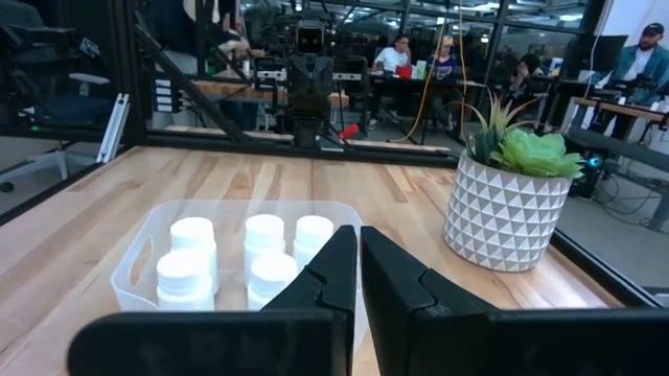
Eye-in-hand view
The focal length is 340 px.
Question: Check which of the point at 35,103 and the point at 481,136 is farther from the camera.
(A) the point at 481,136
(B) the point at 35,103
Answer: (B)

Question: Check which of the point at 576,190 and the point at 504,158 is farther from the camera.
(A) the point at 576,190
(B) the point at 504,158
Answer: (A)

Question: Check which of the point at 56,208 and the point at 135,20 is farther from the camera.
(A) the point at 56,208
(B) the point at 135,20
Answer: (B)

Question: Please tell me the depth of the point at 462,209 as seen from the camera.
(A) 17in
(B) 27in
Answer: (A)

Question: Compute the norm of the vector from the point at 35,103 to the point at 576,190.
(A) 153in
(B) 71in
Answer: (A)

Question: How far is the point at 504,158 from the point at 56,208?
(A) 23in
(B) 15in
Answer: (A)

